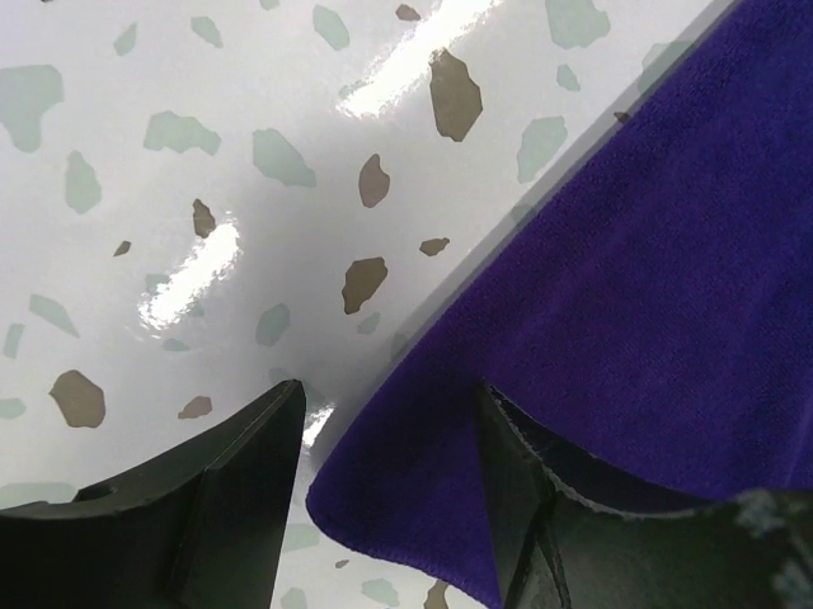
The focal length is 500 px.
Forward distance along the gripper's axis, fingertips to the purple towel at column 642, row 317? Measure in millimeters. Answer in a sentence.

The remaining forward travel before the fingers are even with the purple towel at column 642, row 317 is 22 mm.

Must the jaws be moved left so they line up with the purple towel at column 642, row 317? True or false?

False

